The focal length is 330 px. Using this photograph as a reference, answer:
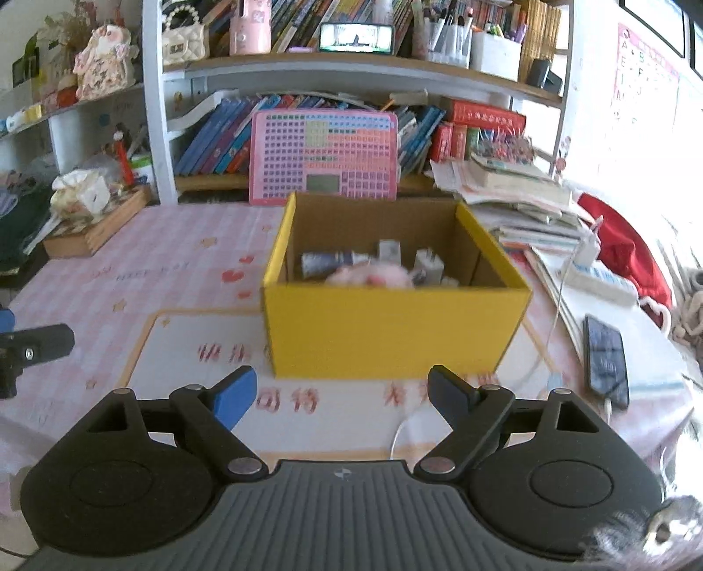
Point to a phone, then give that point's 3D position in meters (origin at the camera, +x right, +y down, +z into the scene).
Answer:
(606, 360), at (0.348, 0.089, 0.317)

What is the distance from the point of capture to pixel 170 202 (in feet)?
2.25

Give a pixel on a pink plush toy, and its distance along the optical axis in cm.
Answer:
(369, 277), 33.5 cm

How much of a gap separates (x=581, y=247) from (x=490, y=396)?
52.9cm

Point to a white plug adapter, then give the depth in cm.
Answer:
[429,264], 41.2 cm

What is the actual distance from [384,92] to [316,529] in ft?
2.99

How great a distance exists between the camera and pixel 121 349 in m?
0.33

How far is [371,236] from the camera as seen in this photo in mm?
453

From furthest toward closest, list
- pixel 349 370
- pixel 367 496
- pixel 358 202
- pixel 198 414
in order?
pixel 358 202 > pixel 349 370 > pixel 198 414 > pixel 367 496

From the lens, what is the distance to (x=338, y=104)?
64.5cm

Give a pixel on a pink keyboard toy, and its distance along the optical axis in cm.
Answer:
(325, 158), 65.2 cm

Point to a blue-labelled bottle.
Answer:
[330,262]

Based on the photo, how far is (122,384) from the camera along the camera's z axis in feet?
0.96

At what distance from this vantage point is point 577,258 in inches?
18.07

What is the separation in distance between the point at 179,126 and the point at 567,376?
33.49 inches

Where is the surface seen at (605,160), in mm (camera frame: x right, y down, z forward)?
(1009, -505, 866)

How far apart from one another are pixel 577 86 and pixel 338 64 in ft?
1.86

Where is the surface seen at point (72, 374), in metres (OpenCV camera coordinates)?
(-0.324, 0.098, 0.290)

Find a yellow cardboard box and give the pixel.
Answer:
[396,325]

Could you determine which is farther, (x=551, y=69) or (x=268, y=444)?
(x=551, y=69)

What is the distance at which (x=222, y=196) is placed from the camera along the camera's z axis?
720mm

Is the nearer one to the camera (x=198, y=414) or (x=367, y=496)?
(x=367, y=496)

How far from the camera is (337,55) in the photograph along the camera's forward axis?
53.2cm
